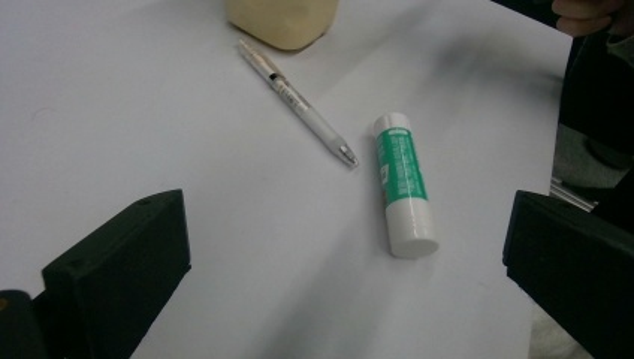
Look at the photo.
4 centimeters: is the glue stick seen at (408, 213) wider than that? no
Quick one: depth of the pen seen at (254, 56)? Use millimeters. 255 millimeters
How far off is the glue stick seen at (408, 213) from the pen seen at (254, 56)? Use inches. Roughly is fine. 7 inches
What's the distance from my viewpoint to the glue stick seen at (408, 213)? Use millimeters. 177 millimeters
